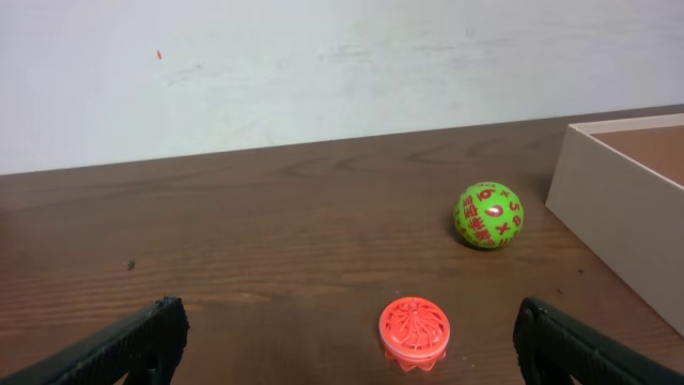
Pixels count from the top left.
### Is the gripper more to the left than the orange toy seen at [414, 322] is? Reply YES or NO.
YES

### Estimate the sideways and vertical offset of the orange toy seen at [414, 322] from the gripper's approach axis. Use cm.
5.3cm to the right and 12.9cm down.

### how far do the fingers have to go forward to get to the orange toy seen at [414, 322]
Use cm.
Roughly 12.0cm.

